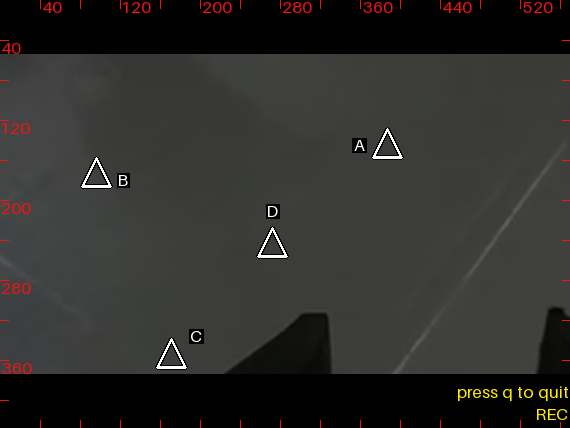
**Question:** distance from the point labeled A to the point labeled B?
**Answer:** 160mm.

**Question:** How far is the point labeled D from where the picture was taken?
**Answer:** 367mm.

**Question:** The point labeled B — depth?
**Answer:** 398mm.

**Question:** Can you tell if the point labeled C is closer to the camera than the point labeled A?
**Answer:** Yes.

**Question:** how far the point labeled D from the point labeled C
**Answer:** 75mm.

